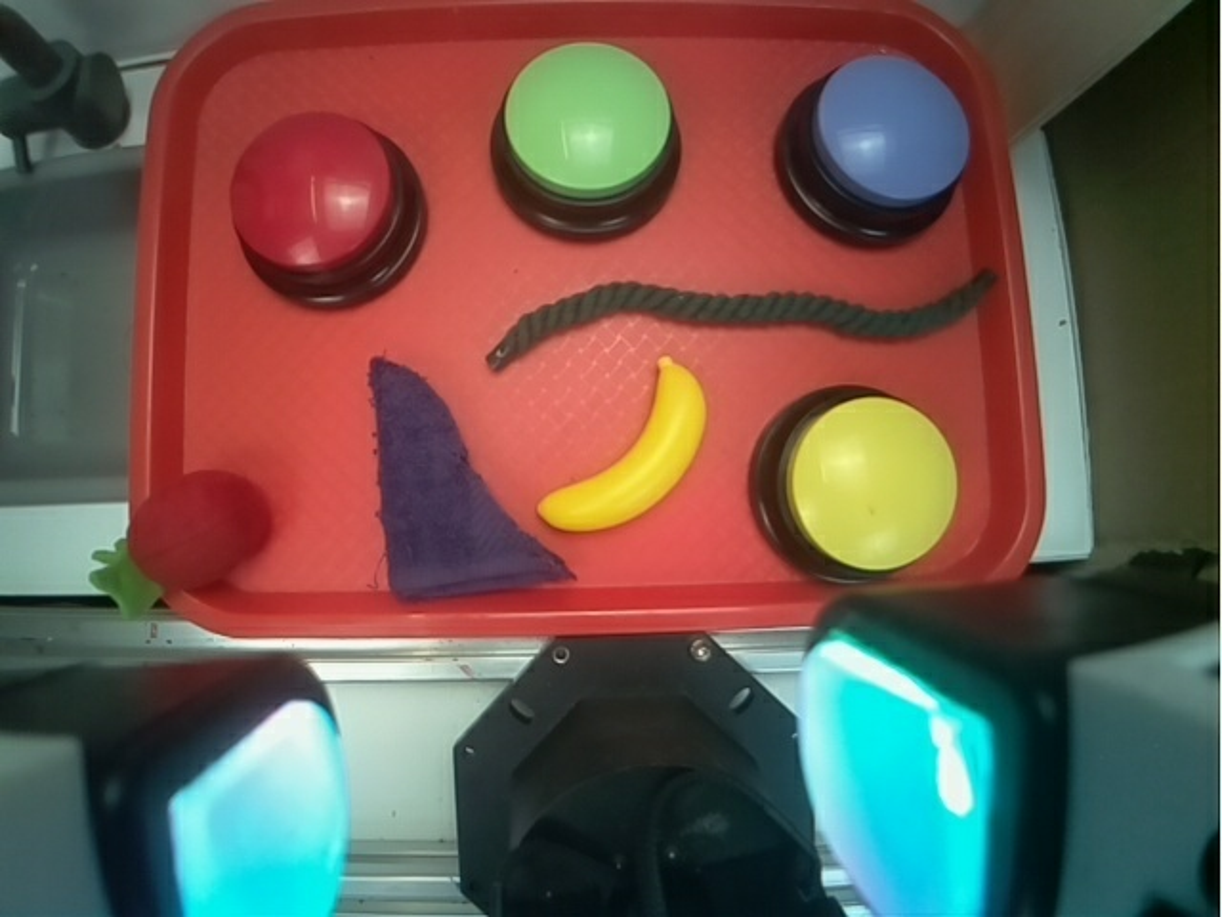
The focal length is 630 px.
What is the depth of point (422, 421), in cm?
26.9
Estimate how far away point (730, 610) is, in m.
0.27
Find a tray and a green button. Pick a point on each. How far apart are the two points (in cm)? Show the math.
Tray: at (249, 386), depth ≈ 28.3 cm
Green button: at (587, 106), depth ≈ 26.0 cm
Offset across the image ≈ 19.3 cm
Depth offset = 28.3 - 26.0 = 2.3 cm
Straight-line distance = √(offset across the image² + depth offset²) = √(19.3² + 2.3²) = 19.4 cm
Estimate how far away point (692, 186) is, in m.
0.29
